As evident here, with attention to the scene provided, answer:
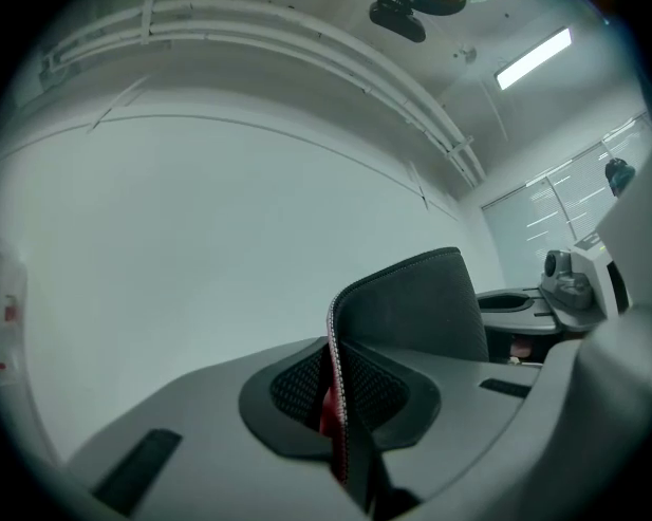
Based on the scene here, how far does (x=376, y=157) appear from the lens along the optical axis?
3.524 feet

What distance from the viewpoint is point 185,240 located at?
379 millimetres

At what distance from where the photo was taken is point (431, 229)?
1.09 m

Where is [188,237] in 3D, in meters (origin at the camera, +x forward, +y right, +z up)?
(0.386, -0.404, 0.069)

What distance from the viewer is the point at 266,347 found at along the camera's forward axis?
0.40 m

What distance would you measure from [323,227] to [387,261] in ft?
1.13

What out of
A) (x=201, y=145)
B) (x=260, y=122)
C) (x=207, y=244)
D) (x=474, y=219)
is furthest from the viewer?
(x=474, y=219)

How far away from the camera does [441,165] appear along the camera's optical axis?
183.8cm

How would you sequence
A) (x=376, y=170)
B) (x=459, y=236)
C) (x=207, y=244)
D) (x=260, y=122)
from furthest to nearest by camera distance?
(x=459, y=236) → (x=376, y=170) → (x=260, y=122) → (x=207, y=244)

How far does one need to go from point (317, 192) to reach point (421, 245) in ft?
2.38

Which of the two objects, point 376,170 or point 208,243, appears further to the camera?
point 376,170

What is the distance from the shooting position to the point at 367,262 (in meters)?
0.66

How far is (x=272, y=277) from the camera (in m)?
0.47

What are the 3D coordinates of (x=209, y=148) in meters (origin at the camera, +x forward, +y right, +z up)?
(0.490, -0.475, 0.457)

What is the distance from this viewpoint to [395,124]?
1307 mm

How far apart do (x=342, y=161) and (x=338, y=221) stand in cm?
44.9

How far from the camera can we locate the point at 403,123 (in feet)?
4.26

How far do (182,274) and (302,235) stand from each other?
0.40 m

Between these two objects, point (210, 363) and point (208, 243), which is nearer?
point (210, 363)

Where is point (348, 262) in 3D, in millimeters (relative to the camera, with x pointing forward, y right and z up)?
(617, 87, -8)

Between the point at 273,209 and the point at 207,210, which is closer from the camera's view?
the point at 207,210

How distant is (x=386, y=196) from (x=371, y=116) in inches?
41.64

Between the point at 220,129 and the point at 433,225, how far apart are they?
5.026ft
